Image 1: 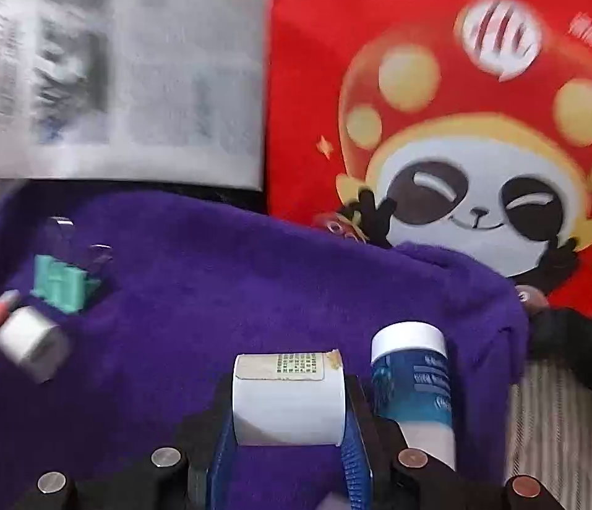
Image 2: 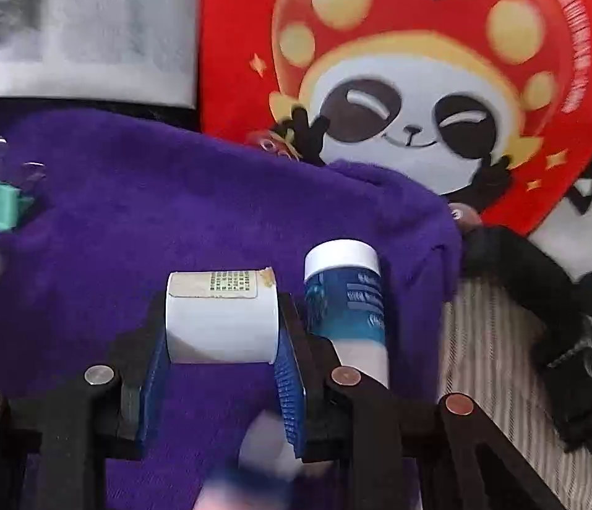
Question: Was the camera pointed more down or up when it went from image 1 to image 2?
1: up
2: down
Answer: 2

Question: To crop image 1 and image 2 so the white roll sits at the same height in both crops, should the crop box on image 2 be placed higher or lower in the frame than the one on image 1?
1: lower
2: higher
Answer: 2

